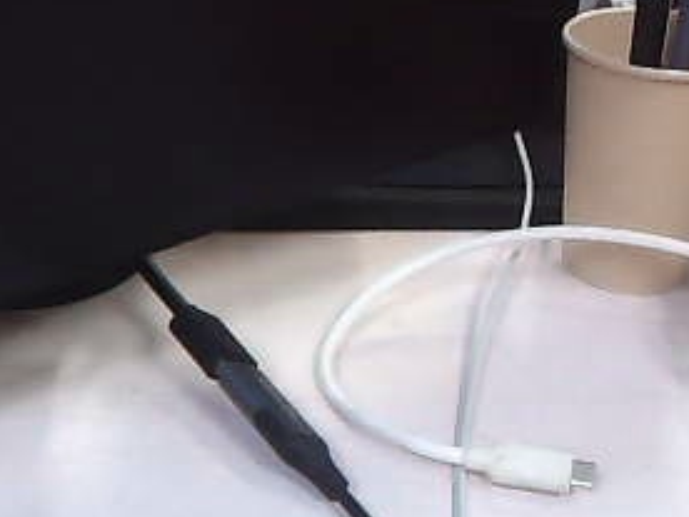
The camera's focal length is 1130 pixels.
**Question:** Compared with the surface at (552, 293), is the surface at (225, 73) farther from the camera?
**Answer:** No

**Question:** Report the depth value at the surface at (580, 323). In inches, please. Round it. Write numbers in words.
**Answer:** Seventeen inches

**Question:** Find the distance between the surface at (225, 73) and the surface at (56, 378). In inches, please. Round it. Write numbers in words.
**Answer:** Five inches

**Question:** Depth estimate for the surface at (43, 36), please. In inches, please. Round it. Write numbers in words.
**Answer:** Twelve inches

**Question:** Measure how far the surface at (607, 413) and the surface at (552, 293) are from each other. In inches, please. Round it. Write numbers in words.
**Answer:** Three inches

**Question:** The surface at (373, 63) — depth (inches)? Round it. Write numbers in words.
**Answer:** Fifteen inches

**Question:** What's the distance between the surface at (373, 63) and the surface at (43, 36) (inches)? Round it. Write numbers in words.
**Answer:** Five inches

